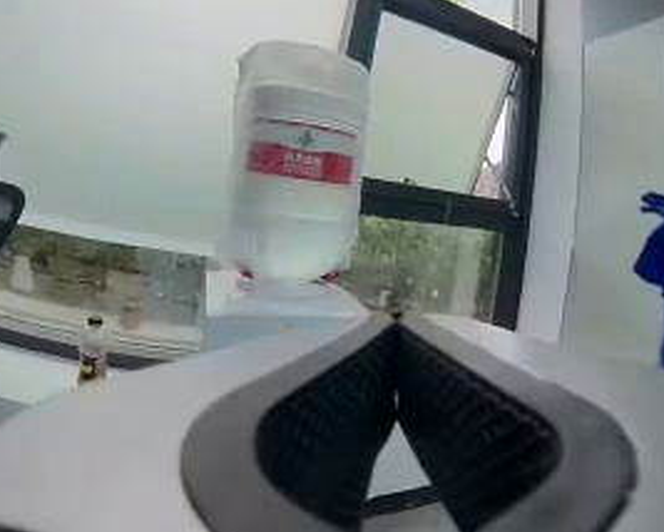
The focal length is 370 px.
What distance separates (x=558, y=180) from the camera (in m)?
1.362

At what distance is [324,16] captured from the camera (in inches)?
46.95

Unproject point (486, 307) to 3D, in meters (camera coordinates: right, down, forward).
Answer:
(0.717, 0.223, 1.747)

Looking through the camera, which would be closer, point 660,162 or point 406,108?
point 660,162

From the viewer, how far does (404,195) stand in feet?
4.481

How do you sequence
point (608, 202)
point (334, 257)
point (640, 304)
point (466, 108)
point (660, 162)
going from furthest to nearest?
point (466, 108) > point (608, 202) > point (640, 304) > point (660, 162) > point (334, 257)

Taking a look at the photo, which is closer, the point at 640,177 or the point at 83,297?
the point at 640,177

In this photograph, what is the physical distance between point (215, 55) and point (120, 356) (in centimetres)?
104.5

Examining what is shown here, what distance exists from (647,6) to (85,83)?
108.89 inches

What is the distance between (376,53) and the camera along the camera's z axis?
1.288 meters

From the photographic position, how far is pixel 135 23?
1.041m

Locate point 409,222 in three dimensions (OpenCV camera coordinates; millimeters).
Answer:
(318, -173, 1550)

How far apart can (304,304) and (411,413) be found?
597 millimetres

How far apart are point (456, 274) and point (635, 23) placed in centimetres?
165.6

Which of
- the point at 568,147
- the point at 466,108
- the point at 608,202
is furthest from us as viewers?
the point at 466,108

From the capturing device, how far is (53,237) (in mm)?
1179

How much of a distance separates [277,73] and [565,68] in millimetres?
1381

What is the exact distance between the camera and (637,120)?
989mm

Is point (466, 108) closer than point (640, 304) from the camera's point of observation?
No

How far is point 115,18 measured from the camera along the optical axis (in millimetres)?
1018

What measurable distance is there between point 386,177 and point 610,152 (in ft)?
2.877

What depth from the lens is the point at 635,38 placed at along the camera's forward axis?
3.041 feet

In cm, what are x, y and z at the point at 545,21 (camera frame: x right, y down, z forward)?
(102.2, -111.9, 132.8)
